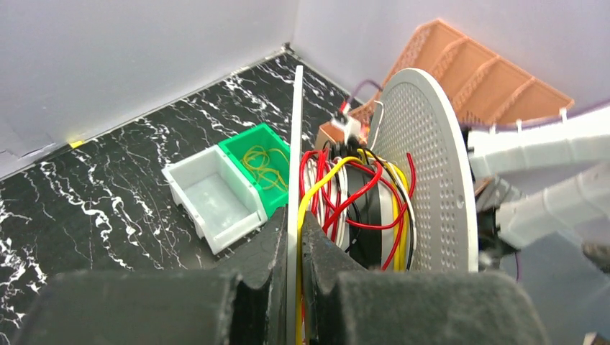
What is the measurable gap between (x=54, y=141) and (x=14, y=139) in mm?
66

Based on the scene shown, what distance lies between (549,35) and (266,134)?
58.8cm

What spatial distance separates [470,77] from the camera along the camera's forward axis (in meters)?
0.699

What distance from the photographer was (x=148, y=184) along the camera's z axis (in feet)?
2.116

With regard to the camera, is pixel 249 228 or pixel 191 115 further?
pixel 191 115

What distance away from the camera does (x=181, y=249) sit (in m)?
0.574

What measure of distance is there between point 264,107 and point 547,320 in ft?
2.571

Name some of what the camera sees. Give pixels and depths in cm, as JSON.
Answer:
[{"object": "spool", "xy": [424, 165], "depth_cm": 14.8}]

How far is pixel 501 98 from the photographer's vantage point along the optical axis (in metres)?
0.676

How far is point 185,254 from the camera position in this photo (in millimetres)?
569

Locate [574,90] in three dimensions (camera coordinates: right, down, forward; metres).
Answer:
(0.540, -0.166, 0.603)

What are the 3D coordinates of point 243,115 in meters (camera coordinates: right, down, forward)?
(-0.145, -0.157, 0.810)

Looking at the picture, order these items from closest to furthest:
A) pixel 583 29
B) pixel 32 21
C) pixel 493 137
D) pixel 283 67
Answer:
pixel 493 137
pixel 32 21
pixel 583 29
pixel 283 67

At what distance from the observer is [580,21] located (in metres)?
0.550

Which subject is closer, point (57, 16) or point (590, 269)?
point (57, 16)

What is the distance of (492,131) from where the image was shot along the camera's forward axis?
439 mm

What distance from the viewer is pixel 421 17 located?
0.730 metres

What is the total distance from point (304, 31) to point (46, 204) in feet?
2.721
